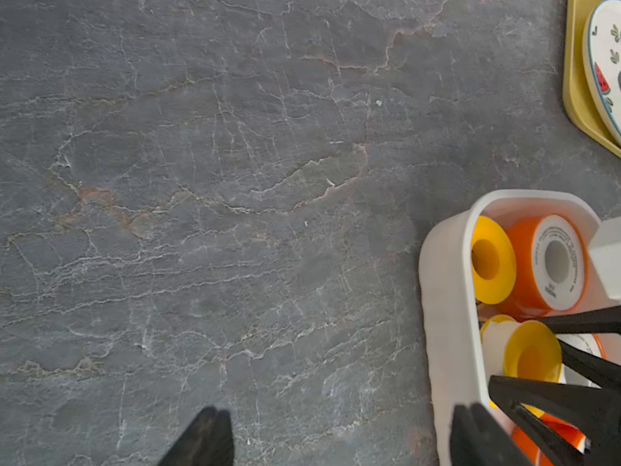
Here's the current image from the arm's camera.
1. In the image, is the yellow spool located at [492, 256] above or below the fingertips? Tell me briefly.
In the image, the yellow spool located at [492, 256] is above the fingertips.
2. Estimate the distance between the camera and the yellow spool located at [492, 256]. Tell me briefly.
It's about 31.6 centimeters away.
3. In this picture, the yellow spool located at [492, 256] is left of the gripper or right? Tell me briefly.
I'd say right.
